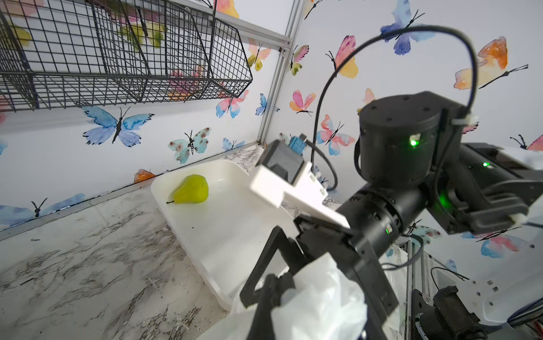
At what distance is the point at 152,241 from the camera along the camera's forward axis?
0.413 m

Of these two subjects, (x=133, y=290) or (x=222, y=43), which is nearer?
(x=133, y=290)

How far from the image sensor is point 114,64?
1.155ft

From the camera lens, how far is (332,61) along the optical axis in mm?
684

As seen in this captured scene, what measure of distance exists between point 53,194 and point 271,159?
52.9 cm

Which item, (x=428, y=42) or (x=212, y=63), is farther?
(x=428, y=42)

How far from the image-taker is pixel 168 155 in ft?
1.881

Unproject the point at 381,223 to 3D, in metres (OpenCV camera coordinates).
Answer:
(0.087, 0.038, 0.154)

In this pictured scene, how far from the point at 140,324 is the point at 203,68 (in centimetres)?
51.4

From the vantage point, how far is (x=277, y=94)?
831mm

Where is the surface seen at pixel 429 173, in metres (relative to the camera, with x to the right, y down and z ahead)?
(0.122, 0.000, 0.150)

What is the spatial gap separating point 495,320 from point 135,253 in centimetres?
66.2

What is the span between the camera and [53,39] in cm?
28.6

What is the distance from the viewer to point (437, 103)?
0.134m

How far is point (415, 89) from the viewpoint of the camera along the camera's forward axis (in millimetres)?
586

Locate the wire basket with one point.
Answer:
(126,53)

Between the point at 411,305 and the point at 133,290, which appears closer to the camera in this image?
the point at 133,290

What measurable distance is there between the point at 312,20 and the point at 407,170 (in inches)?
29.05
